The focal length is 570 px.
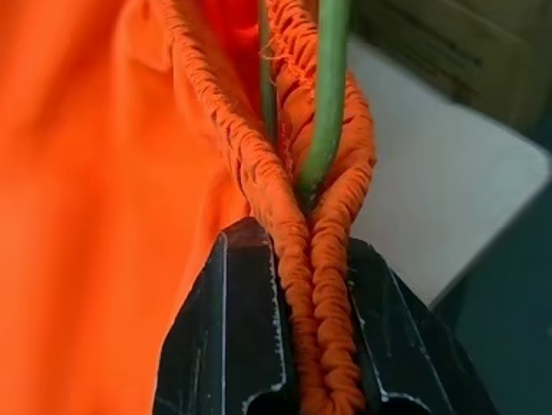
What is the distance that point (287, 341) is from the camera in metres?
0.06

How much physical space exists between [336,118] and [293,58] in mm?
21

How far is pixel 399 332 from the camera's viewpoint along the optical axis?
6.6 centimetres

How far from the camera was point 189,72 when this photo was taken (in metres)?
0.10

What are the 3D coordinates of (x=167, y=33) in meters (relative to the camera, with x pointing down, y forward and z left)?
(-0.032, 0.104, 0.020)

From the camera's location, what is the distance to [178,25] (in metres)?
0.10

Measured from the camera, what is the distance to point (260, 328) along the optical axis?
63mm

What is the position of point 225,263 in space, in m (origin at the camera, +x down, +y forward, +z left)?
(0.007, 0.071, 0.006)

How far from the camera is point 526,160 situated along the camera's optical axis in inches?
12.65

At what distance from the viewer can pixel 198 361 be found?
63 mm

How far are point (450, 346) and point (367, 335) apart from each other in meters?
0.01

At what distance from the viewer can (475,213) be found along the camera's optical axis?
0.31 m

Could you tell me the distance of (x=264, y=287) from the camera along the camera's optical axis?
0.07 m

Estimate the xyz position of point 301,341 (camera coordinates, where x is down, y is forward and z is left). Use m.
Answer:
(0.015, 0.065, -0.003)

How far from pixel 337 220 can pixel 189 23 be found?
0.169 ft

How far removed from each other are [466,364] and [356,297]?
14 mm

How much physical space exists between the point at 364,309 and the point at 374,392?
1.0 cm
